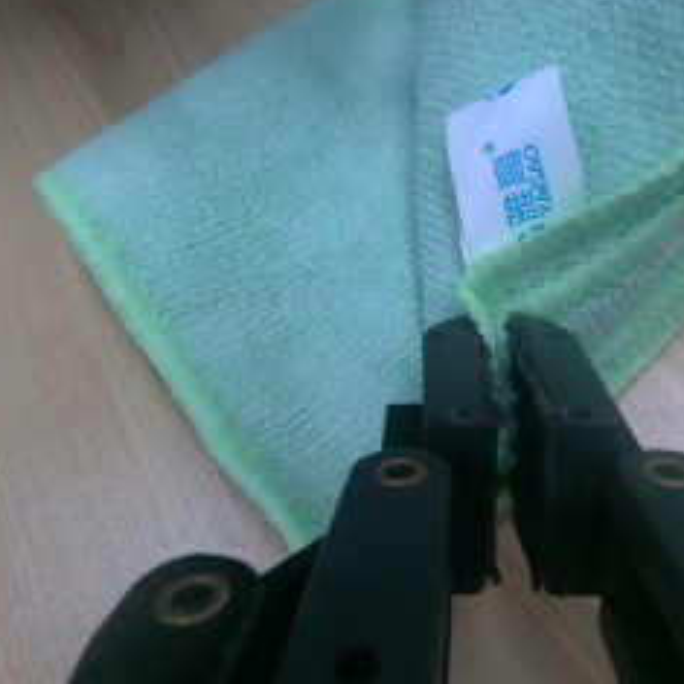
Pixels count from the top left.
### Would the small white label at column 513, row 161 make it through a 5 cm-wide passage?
yes

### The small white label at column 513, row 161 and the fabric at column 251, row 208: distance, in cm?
approx 6.3 cm

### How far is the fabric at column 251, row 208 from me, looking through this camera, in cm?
Around 13.9 cm.

